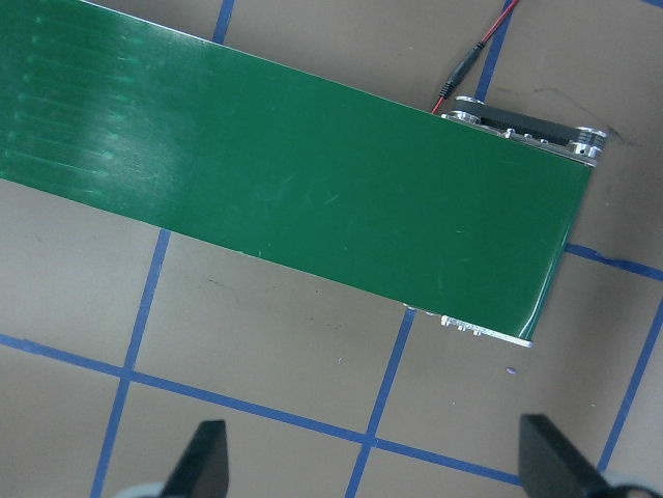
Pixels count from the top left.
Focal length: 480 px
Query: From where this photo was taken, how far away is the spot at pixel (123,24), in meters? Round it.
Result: Depth: 0.37 m.
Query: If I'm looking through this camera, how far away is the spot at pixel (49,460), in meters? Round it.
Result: Around 0.47 m.
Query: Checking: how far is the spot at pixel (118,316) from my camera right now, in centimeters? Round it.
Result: Estimated at 46 cm.
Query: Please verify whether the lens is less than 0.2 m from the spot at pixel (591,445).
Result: No
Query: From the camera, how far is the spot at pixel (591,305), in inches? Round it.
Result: Its depth is about 18 in.
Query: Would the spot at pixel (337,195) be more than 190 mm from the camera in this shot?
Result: Yes
